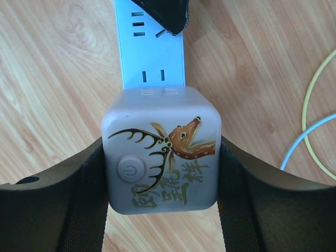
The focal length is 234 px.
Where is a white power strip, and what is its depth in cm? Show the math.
Location: (150, 53)
Edge pixels: (117, 40), (182, 33)
Apparent size = √((182 - 117)² + (40 - 33)²) = 65 px
True size ≈ 4.4 cm
Depth = focal length · true size / apparent size = 234 · 4.4 / 65 = 15.8 cm
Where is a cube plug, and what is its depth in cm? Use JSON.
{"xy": [161, 164], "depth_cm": 10.9}
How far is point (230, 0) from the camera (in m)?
0.17
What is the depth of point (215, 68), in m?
0.19
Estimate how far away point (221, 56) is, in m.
0.18
